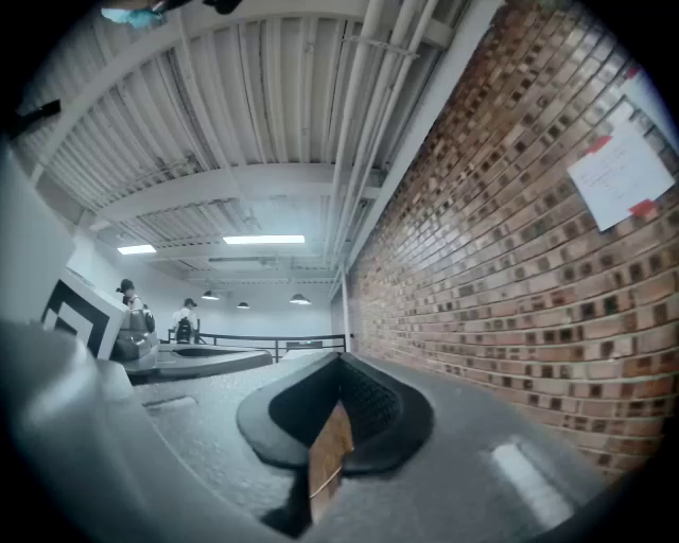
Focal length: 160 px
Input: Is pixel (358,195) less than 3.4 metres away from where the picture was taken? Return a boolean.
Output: True
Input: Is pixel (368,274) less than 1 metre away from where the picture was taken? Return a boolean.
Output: False
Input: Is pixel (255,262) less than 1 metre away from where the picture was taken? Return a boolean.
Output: False
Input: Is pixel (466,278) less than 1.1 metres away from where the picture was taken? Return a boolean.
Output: True
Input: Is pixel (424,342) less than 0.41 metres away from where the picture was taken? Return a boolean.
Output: False
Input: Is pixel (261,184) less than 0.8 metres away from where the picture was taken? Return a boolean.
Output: False
